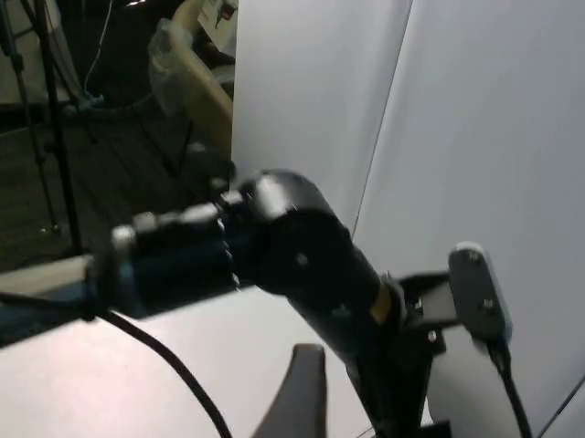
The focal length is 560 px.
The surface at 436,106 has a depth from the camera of 684 millimetres.
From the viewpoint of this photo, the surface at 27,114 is 2161 millimetres away.
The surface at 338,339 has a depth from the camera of 323 millimetres.
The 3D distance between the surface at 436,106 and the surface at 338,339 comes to 448 millimetres.
